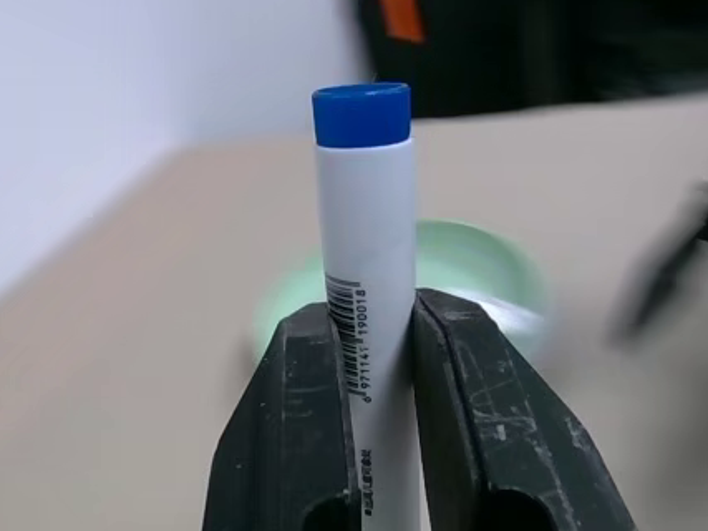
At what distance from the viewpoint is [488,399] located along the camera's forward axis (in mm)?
70

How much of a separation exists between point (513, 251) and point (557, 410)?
375mm

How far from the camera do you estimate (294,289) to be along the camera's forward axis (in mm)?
482

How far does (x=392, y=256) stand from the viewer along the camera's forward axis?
0.293 ft

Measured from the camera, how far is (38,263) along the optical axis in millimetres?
655

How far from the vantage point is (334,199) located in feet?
0.289

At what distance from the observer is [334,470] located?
0.062m

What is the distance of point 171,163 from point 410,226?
0.735m

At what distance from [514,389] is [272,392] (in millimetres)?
26

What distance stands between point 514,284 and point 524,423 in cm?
36.5

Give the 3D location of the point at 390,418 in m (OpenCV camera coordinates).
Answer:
(0.005, 0.022, 0.096)

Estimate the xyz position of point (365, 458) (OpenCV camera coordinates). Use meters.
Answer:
(0.002, 0.028, 0.096)

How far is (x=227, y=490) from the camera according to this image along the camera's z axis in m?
0.063

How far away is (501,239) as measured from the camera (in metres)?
0.445

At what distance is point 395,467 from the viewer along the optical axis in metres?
0.098

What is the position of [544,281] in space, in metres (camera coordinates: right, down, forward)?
(0.120, 0.010, 0.423)
